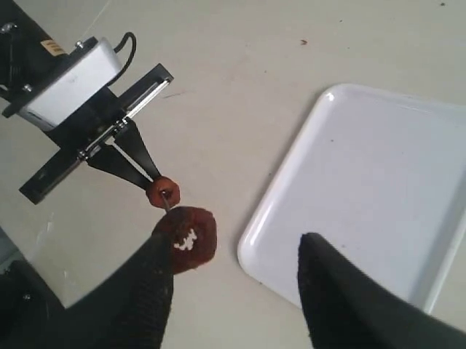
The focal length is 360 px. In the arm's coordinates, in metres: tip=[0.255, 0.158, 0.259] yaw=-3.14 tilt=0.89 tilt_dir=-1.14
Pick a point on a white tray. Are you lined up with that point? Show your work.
White tray: at (369, 177)
Spot straight below the gripper: (358, 306)
Gap right in the image ~ 0.028 m
Gap up in the image ~ 0.131 m
Image right, in the arm's axes = (cos(yaw), sin(yaw)) = (cos(-3.14), sin(-3.14)) = (-1.000, -0.002)
Image up, in the arm's axes = (-sin(yaw), cos(yaw)) = (0.002, -1.000)
Move = gap right * image right + gap up * image up = 0.028 * (-1.000, -0.002) + 0.131 * (0.002, -1.000) = (-0.028, -0.131) m
New position = tip + move = (0.255, 0.158) + (-0.028, -0.131) = (0.227, 0.027) m
Distance to move = sqrt((-0.028)**2 + (-0.131)**2) = 0.134 m
Lined up (within 0.02 m)? 0.134 >= 0.02, so no
